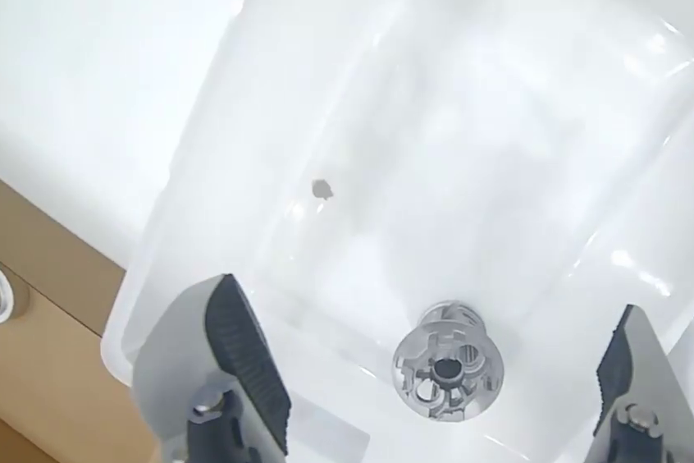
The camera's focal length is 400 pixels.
Input: Does a 3.8 inches opening suffice to grasp the machined hub across its width?
Output: Yes.
Input: what is distance of the machined hub to the camera
(in inches) Roughly is fine. Spell it out.
Output: Seven inches.
